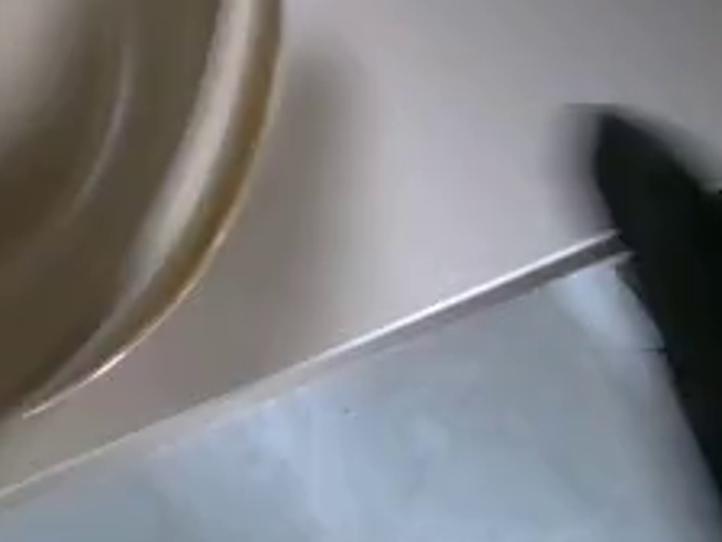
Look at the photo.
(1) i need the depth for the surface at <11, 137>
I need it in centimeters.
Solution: ~15.6 centimeters.
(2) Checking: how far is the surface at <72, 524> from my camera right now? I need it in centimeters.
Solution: ~19.9 centimeters.
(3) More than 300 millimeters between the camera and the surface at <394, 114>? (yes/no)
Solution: No.
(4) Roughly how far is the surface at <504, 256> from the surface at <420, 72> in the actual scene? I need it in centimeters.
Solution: ~3.6 centimeters.
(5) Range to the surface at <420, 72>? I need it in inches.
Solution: ~7.6 inches.
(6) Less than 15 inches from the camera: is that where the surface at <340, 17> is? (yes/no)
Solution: Yes.
